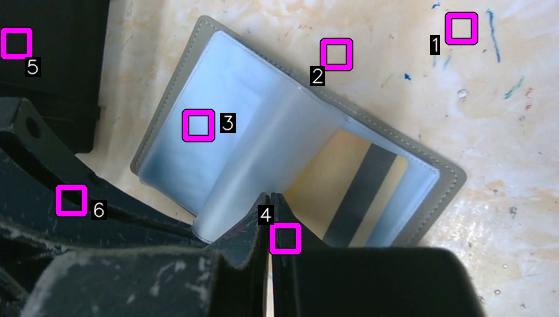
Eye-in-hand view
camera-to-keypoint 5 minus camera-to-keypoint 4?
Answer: 82 mm.
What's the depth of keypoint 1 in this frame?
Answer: 132 mm.
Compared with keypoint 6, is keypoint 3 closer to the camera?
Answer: No.
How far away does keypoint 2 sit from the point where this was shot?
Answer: 153 mm.
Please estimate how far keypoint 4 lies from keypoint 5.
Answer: 202 mm.
